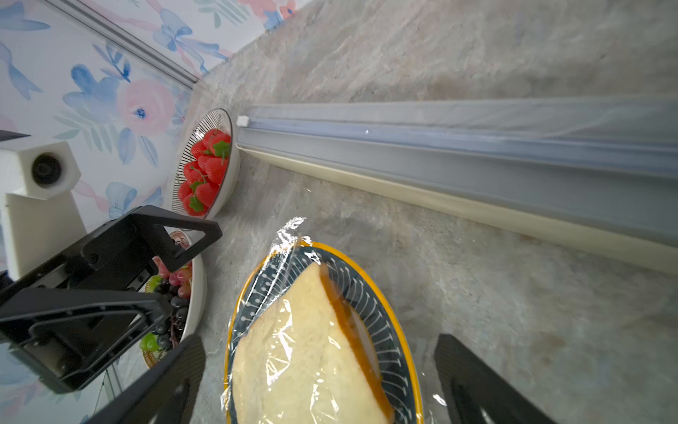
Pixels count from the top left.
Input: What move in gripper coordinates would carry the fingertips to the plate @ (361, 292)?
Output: right 2.6 cm / down 4.3 cm / forward 7.3 cm
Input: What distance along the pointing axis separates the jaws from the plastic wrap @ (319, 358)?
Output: approximately 5.4 cm
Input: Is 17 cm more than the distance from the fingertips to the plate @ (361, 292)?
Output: yep
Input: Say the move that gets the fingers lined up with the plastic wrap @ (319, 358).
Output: left 0.6 cm / down 8.8 cm
